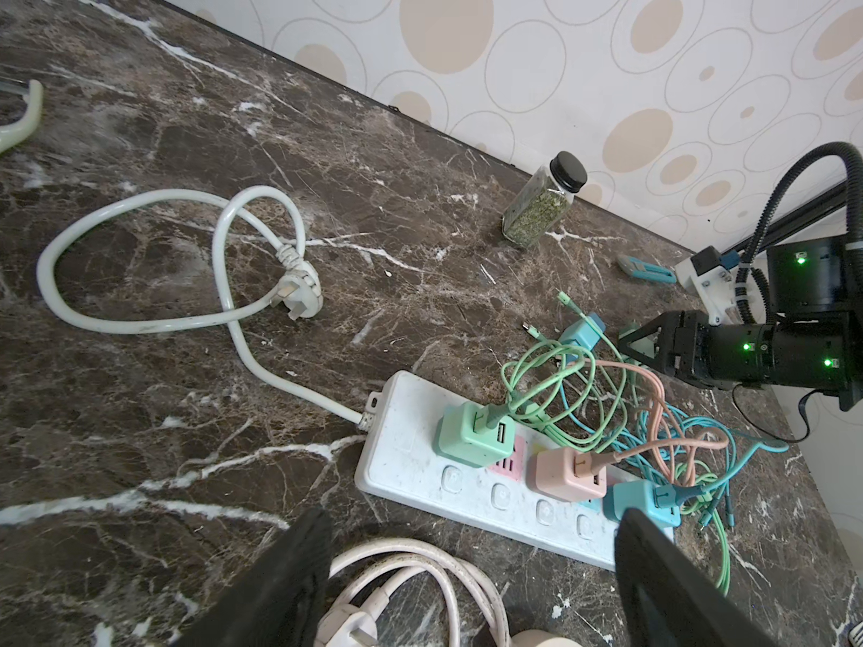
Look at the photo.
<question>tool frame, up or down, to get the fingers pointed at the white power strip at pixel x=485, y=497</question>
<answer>down</answer>
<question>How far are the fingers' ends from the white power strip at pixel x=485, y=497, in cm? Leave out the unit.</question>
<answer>18.2</answer>
